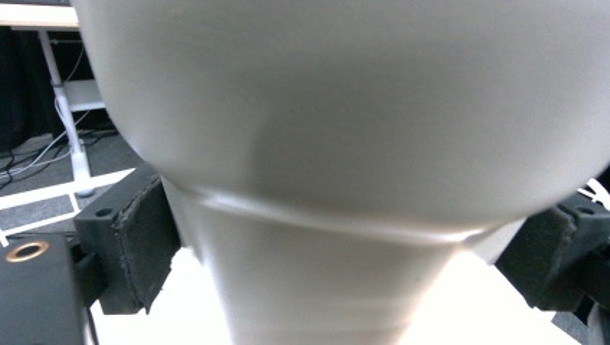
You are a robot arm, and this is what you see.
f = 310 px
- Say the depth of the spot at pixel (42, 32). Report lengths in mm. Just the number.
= 1272
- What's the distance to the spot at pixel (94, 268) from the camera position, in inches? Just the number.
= 2.7
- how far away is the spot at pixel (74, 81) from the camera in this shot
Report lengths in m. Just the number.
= 1.471
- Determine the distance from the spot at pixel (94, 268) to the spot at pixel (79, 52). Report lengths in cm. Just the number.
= 192.5
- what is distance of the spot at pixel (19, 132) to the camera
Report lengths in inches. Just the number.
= 62.5
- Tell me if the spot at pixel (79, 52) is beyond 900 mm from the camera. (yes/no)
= Yes
